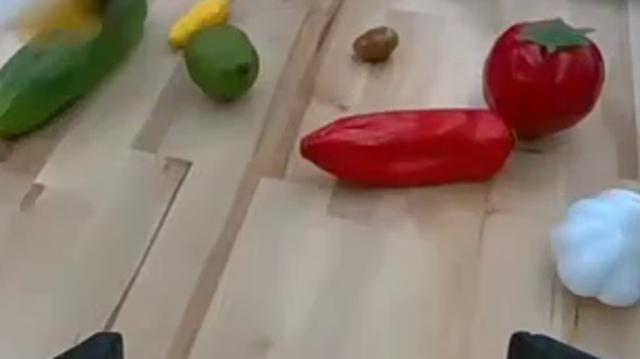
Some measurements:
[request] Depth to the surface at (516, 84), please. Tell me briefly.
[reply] The camera sees the surface at (516, 84) at a depth of 416mm.
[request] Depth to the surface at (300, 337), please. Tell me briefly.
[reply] The camera sees the surface at (300, 337) at a depth of 337mm.
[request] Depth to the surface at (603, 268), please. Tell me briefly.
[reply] The camera sees the surface at (603, 268) at a depth of 345mm.
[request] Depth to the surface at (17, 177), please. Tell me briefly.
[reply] The camera sees the surface at (17, 177) at a depth of 398mm.
